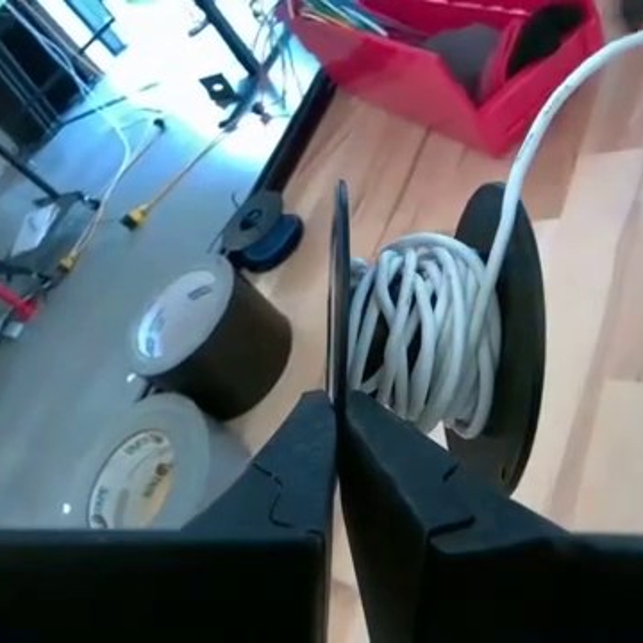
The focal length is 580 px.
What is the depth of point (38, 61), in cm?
397.7
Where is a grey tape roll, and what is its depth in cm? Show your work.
Position in the image: (213, 338)
Opposite edges: (168, 390), (259, 294)
Size in the image = √((259 − 168)² + (390 − 294)²) = 132 px
Real size ≈ 9.6 cm
Distance = focal length × real size / size in the image = 580 × 9.6 / 132 = 42.2 cm
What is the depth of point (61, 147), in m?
4.381
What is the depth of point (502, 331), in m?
0.128
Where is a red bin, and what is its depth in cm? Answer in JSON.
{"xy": [395, 74], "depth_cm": 44.9}
